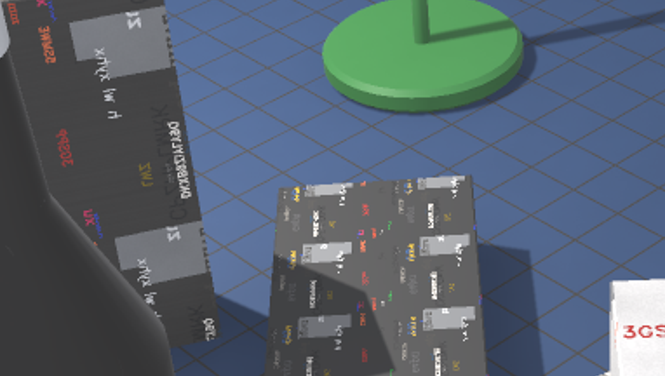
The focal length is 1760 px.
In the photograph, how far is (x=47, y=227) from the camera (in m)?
0.449

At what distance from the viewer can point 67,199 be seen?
728 mm

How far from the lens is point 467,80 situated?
0.920 meters

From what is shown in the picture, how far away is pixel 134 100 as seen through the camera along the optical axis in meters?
0.710

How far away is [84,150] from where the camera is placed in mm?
718
